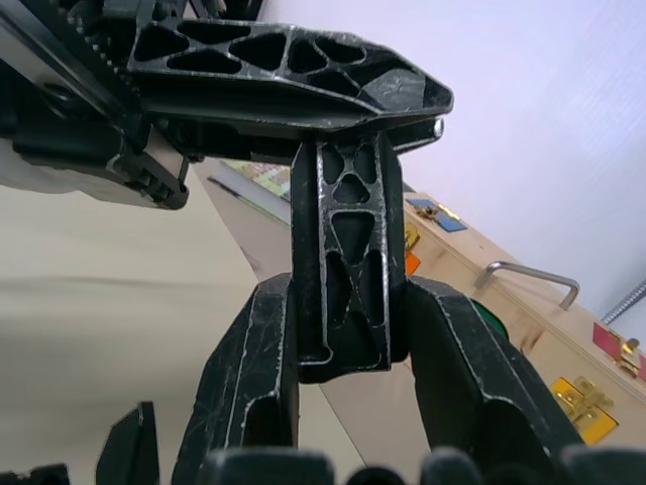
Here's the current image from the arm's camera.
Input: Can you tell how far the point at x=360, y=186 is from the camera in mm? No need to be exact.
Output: about 93 millimeters
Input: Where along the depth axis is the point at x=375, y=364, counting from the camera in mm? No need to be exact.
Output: about 88 millimeters
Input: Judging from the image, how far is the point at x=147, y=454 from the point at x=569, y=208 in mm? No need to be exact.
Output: about 795 millimeters
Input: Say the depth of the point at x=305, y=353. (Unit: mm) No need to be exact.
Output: about 88 millimeters
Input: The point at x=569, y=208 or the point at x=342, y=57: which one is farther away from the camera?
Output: the point at x=569, y=208
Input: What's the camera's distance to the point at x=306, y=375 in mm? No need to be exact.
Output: about 86 millimeters
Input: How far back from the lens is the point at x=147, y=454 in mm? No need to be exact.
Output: about 88 millimeters
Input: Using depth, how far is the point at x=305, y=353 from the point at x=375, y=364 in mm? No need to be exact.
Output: about 16 millimeters
